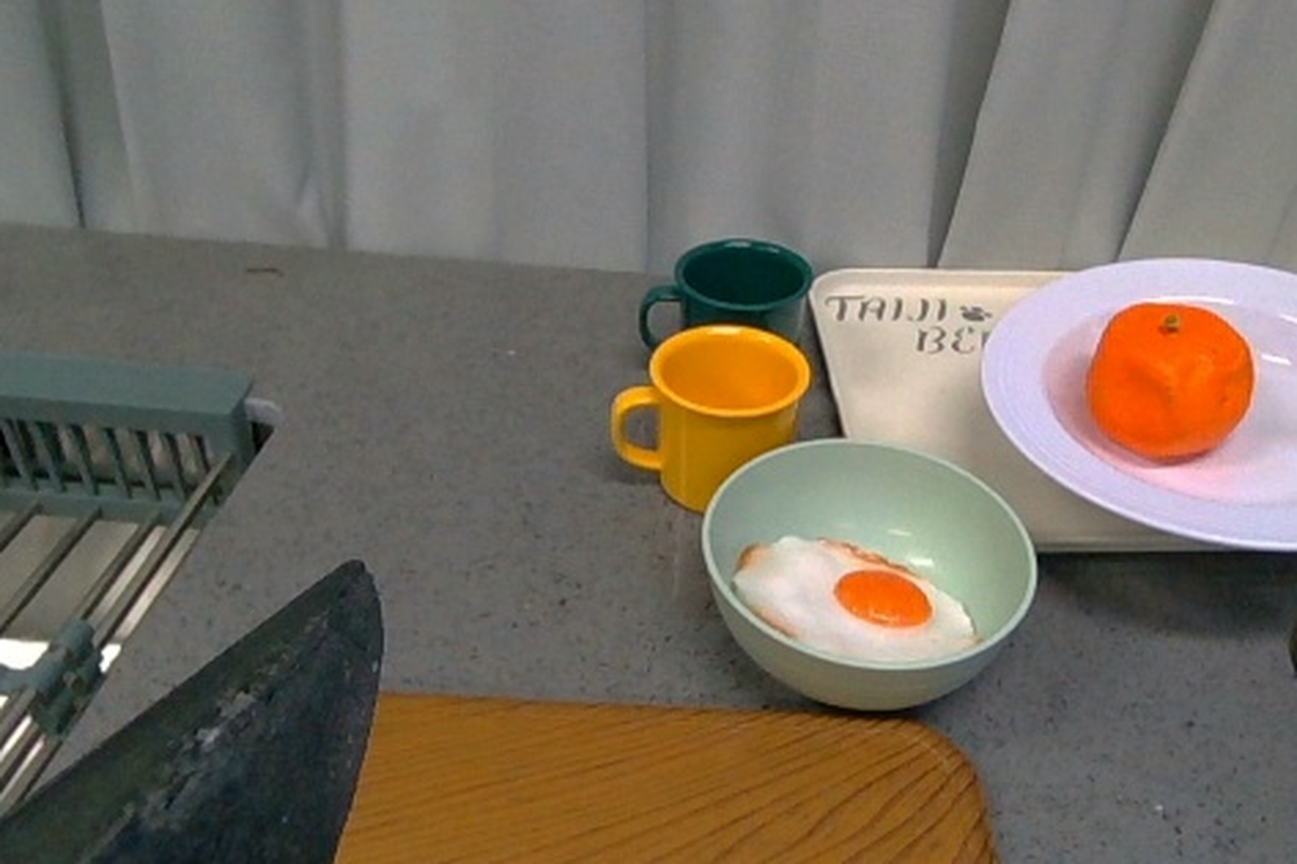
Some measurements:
Find the true width of the green bowl @ column 903, row 503.
=> About 133 millimeters
The orange @ column 1172, row 371 — how wide is it in reality?
=> About 74 millimeters
For the plate @ column 1292, row 484 and the dish rack @ column 37, row 495, which is farther from the camera?
=> The dish rack
Estimate how far from the lens the orange @ column 1172, row 371 is.
=> About 510 millimeters
